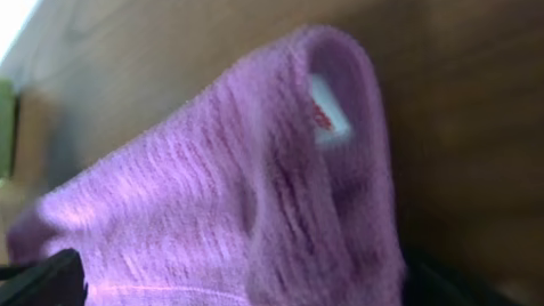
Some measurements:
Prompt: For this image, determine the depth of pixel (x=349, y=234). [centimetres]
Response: 9.5 cm

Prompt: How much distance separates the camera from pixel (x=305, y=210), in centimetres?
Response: 9.1 cm

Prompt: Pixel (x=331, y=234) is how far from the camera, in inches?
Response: 3.6 in

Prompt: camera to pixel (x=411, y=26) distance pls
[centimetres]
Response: 10.7 cm

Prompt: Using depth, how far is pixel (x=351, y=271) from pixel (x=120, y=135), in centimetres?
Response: 17.4 cm

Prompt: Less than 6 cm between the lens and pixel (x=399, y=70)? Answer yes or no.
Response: no

